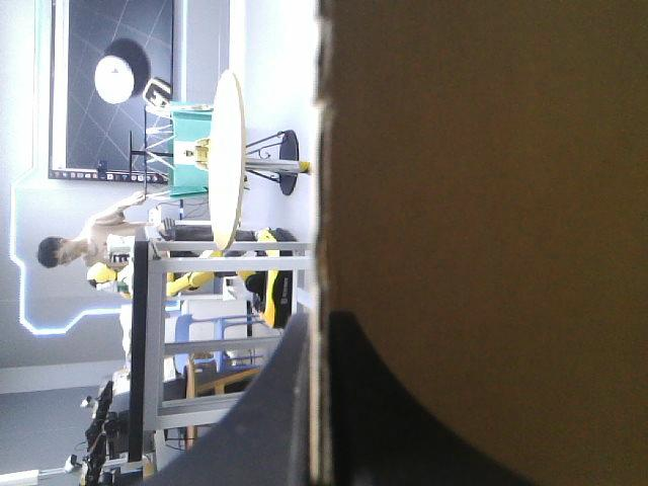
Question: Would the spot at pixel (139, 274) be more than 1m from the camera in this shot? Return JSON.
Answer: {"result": true}

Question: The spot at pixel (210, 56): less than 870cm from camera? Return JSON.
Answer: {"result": true}

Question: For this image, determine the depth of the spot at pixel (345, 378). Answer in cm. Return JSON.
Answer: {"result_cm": 8.7}

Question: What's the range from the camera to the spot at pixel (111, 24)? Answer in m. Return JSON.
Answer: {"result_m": 4.673}

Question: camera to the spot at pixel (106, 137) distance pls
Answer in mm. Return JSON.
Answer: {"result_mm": 4714}

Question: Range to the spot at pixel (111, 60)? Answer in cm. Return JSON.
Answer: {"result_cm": 452.9}

